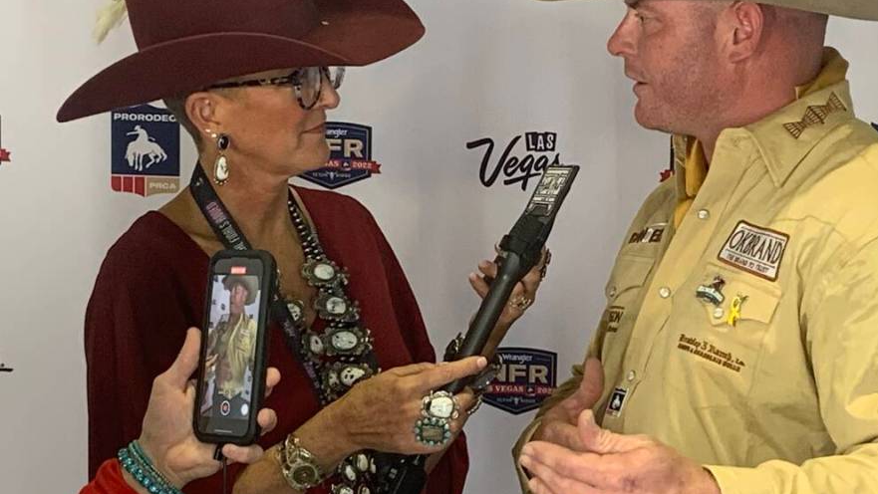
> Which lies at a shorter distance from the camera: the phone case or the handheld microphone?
phone case
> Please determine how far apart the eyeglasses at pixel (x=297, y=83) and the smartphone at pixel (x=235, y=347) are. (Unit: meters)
0.39
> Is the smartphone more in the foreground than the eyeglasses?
yes
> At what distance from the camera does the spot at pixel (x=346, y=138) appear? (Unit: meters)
2.20
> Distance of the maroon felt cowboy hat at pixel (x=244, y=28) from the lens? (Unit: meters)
1.75
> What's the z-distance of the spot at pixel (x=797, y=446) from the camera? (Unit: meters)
1.62
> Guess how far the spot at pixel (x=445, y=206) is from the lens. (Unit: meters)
2.21
